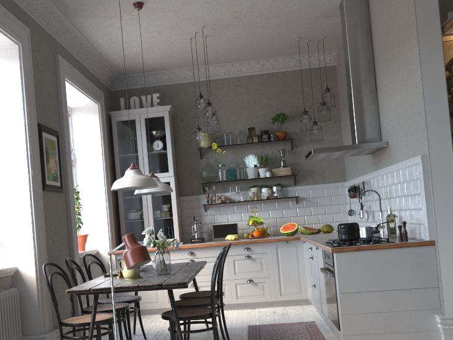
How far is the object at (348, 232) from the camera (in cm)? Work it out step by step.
Endpoints: (337, 231), (359, 231)
Physical span ≈ 18.3 cm
Span in the image = 359 − 337 = 22 px
Focal length ≈ 550 px
Distance from the camera = focal length × physical span / span in the image = 550 × 18.3 / 22 = 457.5 cm
